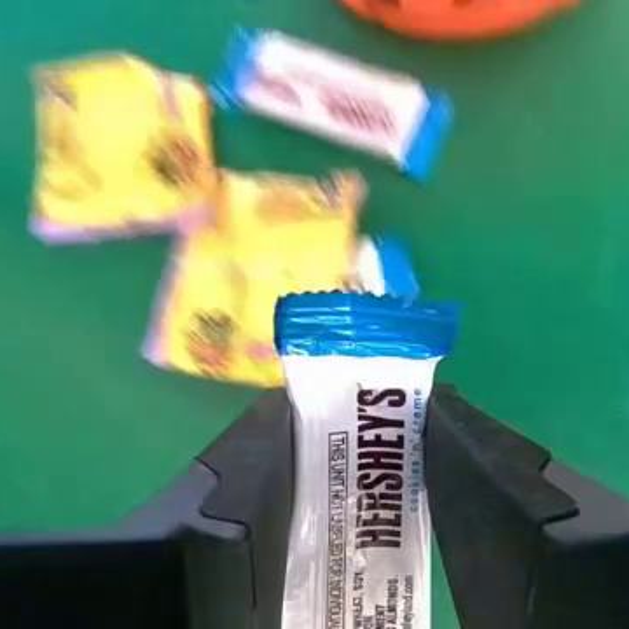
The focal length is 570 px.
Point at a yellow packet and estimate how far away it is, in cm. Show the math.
Position in the image: (128, 177)
Edges: (124, 55), (124, 235)
Span in the image = 235 - 55 = 180 px
Physical span ≈ 7.6 cm
Depth = focal length · physical span / span in the image = 570 · 7.6 / 180 = 24.1 cm
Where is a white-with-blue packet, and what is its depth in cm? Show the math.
Position in the image: (364, 105)
Edges: (225, 59), (444, 139)
Span in the image = √((444 - 225)² + (139 - 59)²) = 233 px
Physical span ≈ 9.8 cm
Depth = focal length · physical span / span in the image = 570 · 9.8 / 233 = 24.0 cm
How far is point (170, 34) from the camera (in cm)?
25.0
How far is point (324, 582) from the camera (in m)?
0.10
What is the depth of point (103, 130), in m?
0.24
